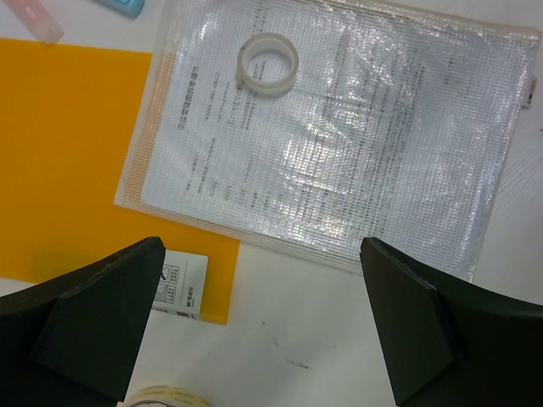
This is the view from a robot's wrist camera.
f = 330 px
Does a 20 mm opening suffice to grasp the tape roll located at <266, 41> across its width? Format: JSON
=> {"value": false}
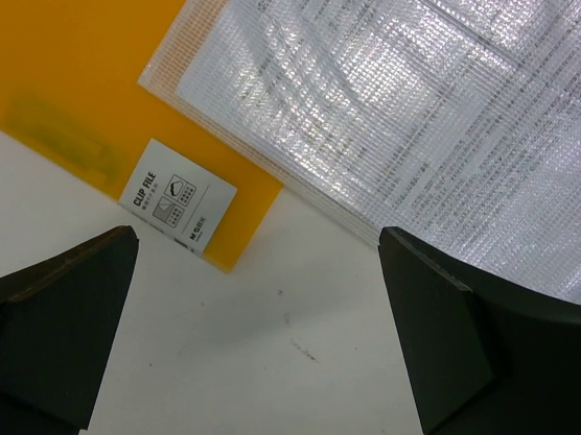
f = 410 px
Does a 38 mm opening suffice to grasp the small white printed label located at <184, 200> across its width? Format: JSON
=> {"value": false}
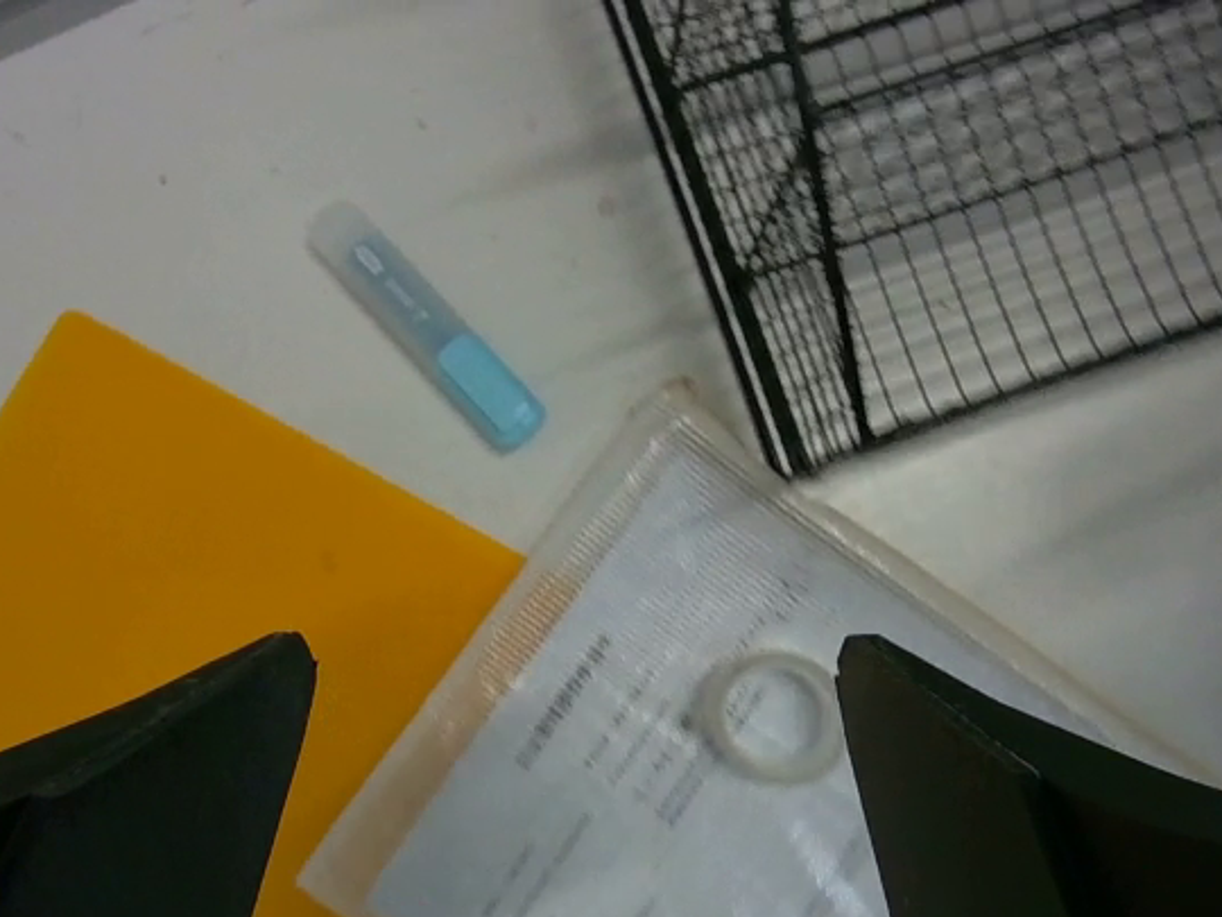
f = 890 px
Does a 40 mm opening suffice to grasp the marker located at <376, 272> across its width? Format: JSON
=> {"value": true}
